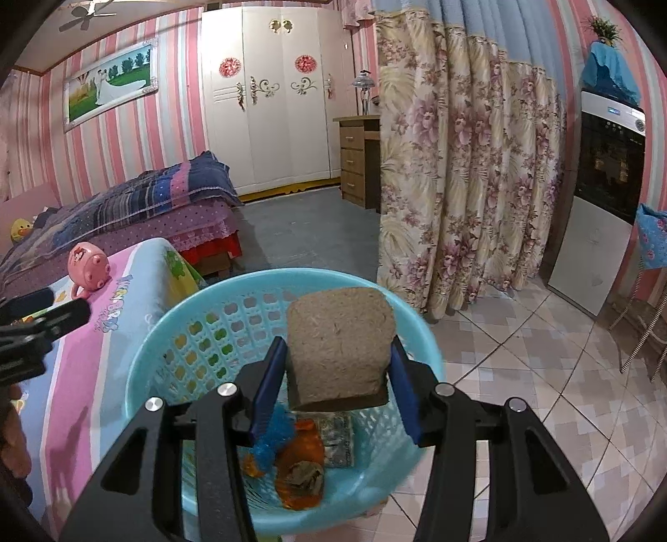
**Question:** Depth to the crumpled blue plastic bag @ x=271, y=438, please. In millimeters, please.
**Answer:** Approx. 284 millimeters.

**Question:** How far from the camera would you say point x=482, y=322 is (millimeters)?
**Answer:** Approx. 849 millimeters.

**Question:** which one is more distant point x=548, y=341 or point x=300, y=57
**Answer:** Point x=300, y=57.

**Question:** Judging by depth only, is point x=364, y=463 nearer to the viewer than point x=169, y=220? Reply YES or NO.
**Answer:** YES.

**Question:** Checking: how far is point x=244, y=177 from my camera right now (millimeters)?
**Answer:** Approx. 2259 millimeters.

